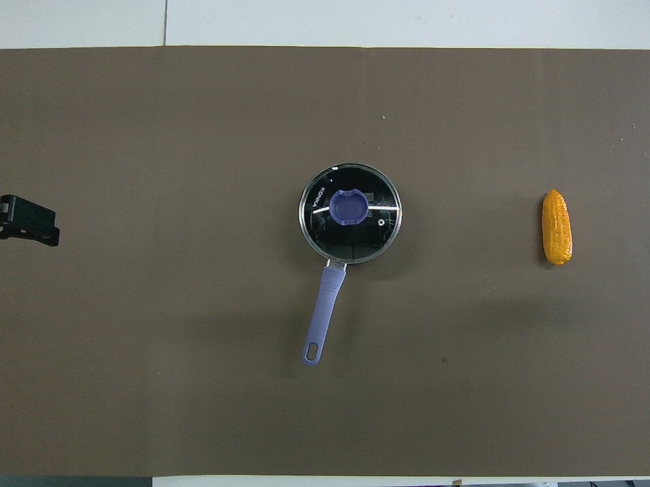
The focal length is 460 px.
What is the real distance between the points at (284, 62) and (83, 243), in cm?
50.5
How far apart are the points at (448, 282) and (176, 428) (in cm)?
54.9
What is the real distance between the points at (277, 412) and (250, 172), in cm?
44.1
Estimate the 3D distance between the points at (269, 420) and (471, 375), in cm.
36.9
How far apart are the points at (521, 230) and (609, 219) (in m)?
0.163
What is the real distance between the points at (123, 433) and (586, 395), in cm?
81.8
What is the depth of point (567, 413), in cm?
82.0
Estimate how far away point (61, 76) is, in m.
0.892
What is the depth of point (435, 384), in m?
0.835
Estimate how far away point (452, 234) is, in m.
0.857
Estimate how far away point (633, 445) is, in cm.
81.6
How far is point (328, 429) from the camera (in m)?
0.819
